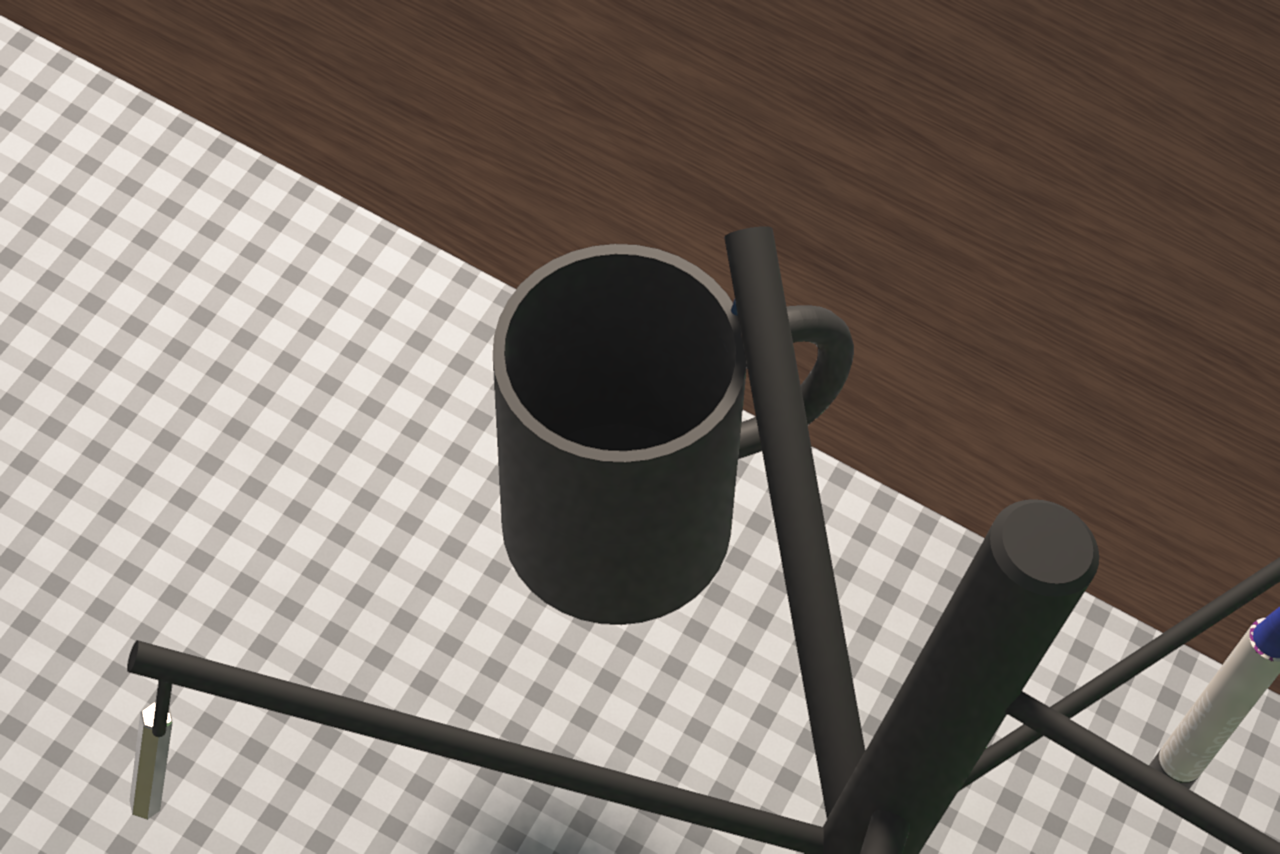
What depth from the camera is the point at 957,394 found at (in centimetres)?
211.5

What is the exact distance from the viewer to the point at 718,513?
791 mm

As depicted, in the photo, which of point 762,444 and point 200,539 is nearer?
point 762,444

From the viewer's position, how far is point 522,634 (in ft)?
3.08

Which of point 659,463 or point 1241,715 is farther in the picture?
point 1241,715

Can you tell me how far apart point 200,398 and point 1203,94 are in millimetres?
1517

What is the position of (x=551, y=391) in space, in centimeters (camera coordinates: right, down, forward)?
(-2.5, -1.0, 81.6)

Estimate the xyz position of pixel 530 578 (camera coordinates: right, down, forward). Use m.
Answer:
(-0.031, 0.042, 0.815)

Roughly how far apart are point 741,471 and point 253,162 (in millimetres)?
205

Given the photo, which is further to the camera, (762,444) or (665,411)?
(665,411)

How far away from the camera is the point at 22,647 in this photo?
2.959 feet

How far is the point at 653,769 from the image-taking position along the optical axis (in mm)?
922

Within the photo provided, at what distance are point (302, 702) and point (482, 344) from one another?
13.77 inches

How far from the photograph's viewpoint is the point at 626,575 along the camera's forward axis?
791 mm

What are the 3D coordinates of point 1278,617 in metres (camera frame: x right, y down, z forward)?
(0.174, 0.052, 0.791)

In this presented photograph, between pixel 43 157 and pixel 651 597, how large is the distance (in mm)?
324

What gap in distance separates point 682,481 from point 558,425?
0.09 m

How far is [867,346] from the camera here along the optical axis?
2124 millimetres

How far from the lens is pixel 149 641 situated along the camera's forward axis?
912mm

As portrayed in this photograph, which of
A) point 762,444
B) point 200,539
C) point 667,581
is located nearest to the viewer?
point 762,444

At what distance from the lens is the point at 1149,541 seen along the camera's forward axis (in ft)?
6.81

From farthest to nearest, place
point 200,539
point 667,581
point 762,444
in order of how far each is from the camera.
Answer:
point 200,539 > point 667,581 > point 762,444

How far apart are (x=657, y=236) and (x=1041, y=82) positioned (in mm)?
372
